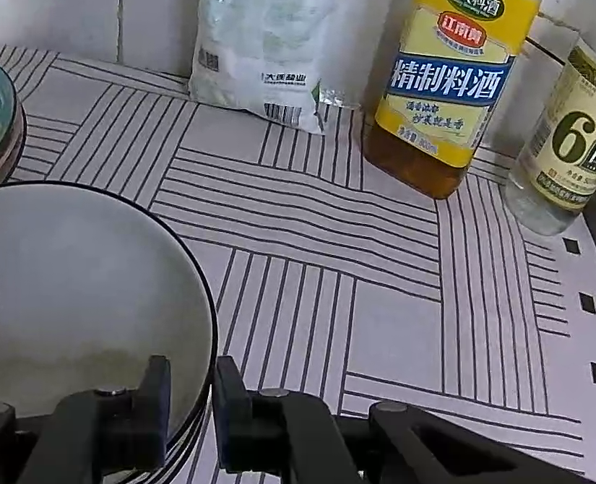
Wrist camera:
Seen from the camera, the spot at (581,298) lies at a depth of 33.5 centimetres.
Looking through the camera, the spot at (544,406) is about 27.1 centimetres away.
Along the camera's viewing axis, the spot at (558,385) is 28.2 centimetres out.
